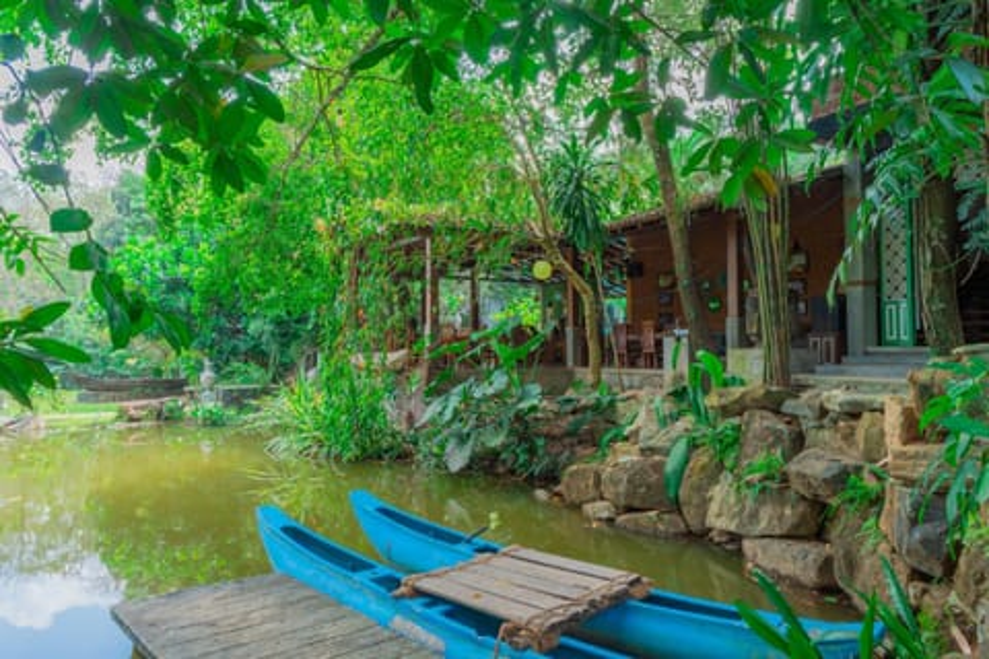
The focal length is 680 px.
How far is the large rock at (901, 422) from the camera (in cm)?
407.0
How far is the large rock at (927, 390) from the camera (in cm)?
393.6
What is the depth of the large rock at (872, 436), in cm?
471.3
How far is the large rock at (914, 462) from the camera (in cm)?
378.9
